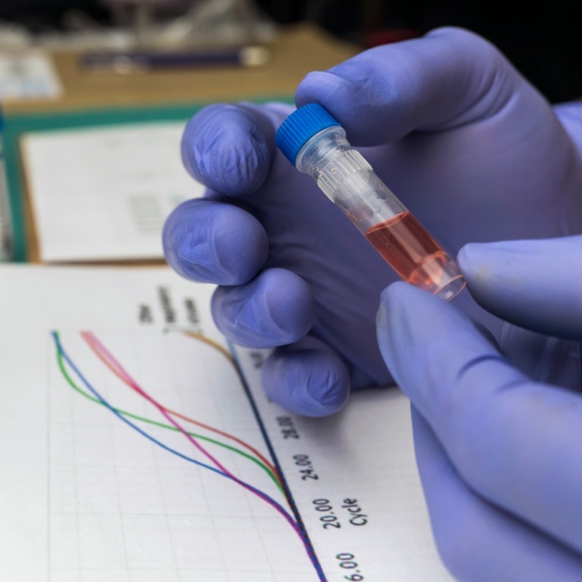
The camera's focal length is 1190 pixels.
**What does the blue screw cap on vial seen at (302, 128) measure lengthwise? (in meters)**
close to 0.015 m

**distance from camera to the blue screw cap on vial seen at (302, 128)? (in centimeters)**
About 28.2 cm from the camera.

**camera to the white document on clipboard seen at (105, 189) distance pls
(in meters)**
0.429 m from the camera.

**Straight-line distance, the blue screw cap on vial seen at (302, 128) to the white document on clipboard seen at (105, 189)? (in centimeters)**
Best guess: 15.6 cm.

